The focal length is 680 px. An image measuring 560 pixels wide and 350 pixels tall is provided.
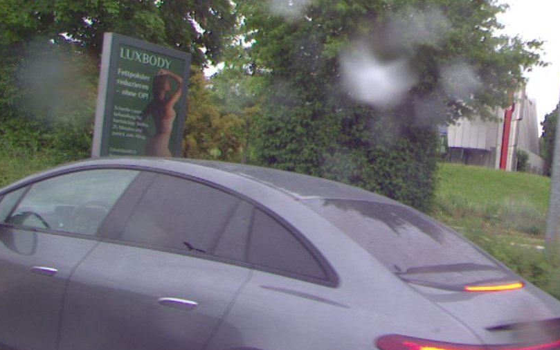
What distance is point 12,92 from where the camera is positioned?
42.6 feet

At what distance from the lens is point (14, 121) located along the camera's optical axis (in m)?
13.3

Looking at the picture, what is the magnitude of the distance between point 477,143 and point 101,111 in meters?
49.6

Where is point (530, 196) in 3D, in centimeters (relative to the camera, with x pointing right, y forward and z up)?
(1646, 4293, -132)

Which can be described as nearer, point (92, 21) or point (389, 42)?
point (389, 42)

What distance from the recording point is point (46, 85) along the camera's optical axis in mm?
13242

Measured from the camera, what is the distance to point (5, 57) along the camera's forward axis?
46.6 ft

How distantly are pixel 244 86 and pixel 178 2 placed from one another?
9981 mm

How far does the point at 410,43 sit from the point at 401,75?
44.9 inches

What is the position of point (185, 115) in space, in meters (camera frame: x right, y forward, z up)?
(-1.42, 11.14, 0.88)

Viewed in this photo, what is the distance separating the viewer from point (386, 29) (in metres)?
8.06

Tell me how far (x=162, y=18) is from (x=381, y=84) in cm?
698

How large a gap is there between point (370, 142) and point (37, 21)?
7.22 m

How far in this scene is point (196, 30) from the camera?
650 inches

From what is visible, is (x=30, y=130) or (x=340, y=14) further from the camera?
(x=30, y=130)

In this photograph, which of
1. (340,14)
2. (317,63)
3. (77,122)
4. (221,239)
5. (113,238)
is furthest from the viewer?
(77,122)

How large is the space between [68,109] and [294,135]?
15.9ft

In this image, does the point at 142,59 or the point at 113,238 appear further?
the point at 142,59

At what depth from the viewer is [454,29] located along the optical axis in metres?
7.75

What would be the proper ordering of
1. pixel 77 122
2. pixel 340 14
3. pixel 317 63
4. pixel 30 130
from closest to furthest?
1. pixel 340 14
2. pixel 317 63
3. pixel 77 122
4. pixel 30 130

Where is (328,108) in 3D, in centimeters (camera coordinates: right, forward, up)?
(63, 876, 82)

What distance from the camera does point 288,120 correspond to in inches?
354

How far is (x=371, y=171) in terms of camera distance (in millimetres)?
8661
